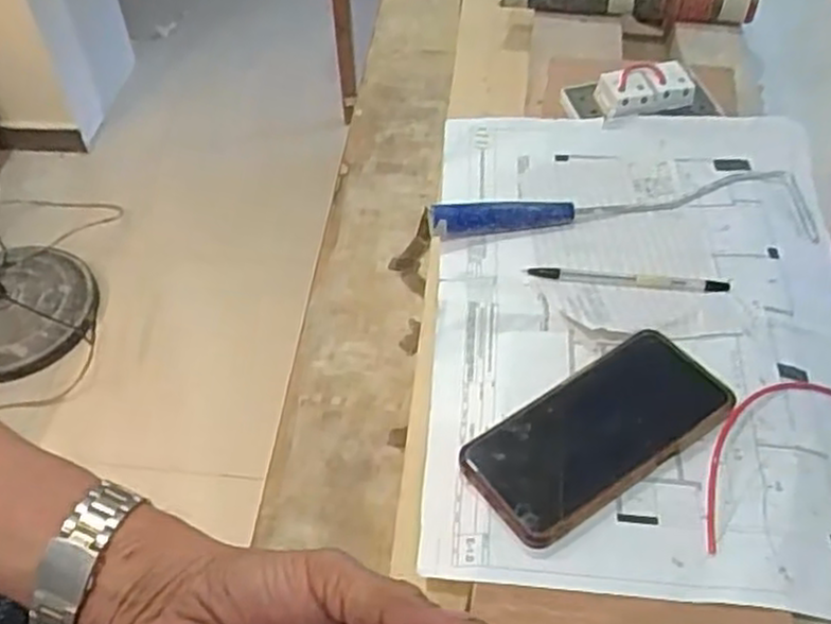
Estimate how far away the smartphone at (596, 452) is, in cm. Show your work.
Edge pixels: (492, 509), (697, 362)
Physical span across the view ≈ 15.6 cm
Span in pixels = √((697 - 492)² + (509 - 362)²) = 252 px
Focal length ≈ 800 px
Depth = focal length · physical span / span in pixels = 800 · 15.6 / 252 = 49.5 cm
